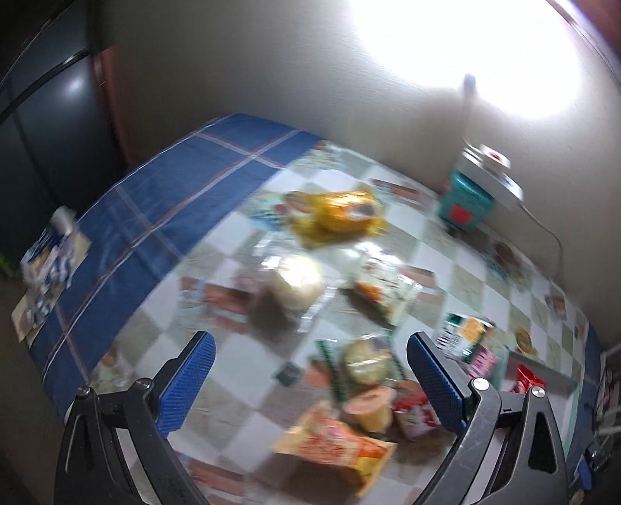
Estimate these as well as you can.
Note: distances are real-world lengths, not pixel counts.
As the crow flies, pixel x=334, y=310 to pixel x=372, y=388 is 96 mm.
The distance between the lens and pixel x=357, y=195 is 301 mm.
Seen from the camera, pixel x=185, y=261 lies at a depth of 276 mm.
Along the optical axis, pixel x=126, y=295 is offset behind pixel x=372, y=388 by 33 mm.
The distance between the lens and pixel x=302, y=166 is 392 mm.
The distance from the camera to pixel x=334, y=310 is 264 mm.
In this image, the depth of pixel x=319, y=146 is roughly 431 mm.
